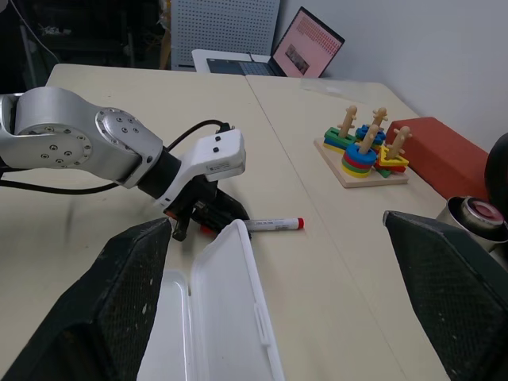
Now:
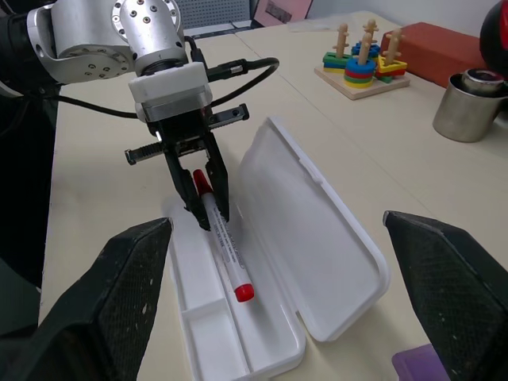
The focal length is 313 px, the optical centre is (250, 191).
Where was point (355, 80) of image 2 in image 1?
[353, 168]
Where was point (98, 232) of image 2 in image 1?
[13, 301]
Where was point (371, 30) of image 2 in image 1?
[379, 119]
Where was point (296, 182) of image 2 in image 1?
[246, 323]
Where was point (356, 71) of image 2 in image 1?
[355, 159]
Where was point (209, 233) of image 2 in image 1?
hidden
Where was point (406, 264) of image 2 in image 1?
on the gripper
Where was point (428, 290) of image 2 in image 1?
on the gripper
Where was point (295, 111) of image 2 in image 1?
[282, 188]
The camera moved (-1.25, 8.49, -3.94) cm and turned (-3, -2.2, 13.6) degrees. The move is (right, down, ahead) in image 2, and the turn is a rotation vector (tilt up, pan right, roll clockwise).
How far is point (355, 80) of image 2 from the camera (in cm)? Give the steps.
Match in image 1: (353, 168)
Lens distortion: small
Without the rotation = (353, 168) rotated by (3, 2.2, -13.6) degrees = (357, 126)
Shift in y = 126 − 80 = 46 px
Pixels from centre = 126 − 191 = -65 px
Depth = (focal length × move down − pixels from centre × move ahead) ÷ shift = (313 × 8.49 − (-65) × (-3.94)) ÷ 46 = (2657.37 − 256.1) ÷ 46 = 2401.27 ÷ 46 = 52.2 cm
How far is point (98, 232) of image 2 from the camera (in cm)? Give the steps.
Match in image 1: (13, 301)
Lens distortion: small
Without the rotation = (13, 301) rotated by (3, 2.2, -13.6) degrees = (65, 329)
Shift in y = 329 − 232 = 97 px
Pixels from centre = 329 − 191 = 138 px
Depth = (focal length × move down − pixels from centre × move ahead) ÷ shift = (313 × 8.49 − 138 × (-3.94)) ÷ 97 = (2657.37 − (-543.72)) ÷ 97 = 3201.09 ÷ 97 = 33.0 cm
